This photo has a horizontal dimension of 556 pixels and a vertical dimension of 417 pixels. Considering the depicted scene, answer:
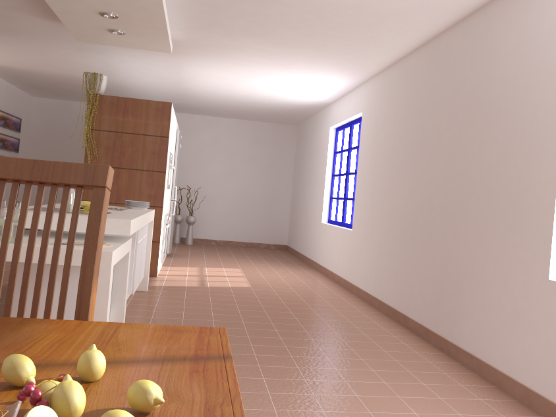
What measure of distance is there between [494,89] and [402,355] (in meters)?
1.91

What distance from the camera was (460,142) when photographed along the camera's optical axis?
4286 millimetres

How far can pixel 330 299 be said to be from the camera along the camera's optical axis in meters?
6.17

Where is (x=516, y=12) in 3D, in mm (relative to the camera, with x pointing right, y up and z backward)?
(1506, 1234, -3628)

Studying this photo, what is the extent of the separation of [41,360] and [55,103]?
11.0 m

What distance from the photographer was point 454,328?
163 inches

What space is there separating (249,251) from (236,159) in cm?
199

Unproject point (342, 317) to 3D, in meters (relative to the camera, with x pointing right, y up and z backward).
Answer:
(0.58, -0.98, -5.23)

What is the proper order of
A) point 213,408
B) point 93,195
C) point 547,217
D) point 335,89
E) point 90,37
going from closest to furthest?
point 213,408 < point 93,195 < point 547,217 < point 90,37 < point 335,89

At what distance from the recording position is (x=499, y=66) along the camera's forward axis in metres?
3.79

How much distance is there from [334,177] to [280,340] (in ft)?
15.6

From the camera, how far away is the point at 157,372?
89 cm

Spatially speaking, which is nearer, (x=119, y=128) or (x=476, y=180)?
(x=476, y=180)

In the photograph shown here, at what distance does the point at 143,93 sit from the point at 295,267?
370 centimetres

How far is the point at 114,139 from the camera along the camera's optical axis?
6.61m

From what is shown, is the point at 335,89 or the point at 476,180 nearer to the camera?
the point at 476,180

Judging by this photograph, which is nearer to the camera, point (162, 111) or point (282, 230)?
point (162, 111)

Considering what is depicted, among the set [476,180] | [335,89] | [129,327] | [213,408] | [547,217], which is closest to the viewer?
[213,408]

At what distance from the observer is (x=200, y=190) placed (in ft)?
37.5

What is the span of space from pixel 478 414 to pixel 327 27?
3299mm

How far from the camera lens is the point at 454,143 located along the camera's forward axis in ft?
14.4

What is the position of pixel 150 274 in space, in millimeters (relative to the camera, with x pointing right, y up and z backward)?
(-1450, -750, -6710)

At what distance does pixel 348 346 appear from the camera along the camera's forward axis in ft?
13.8
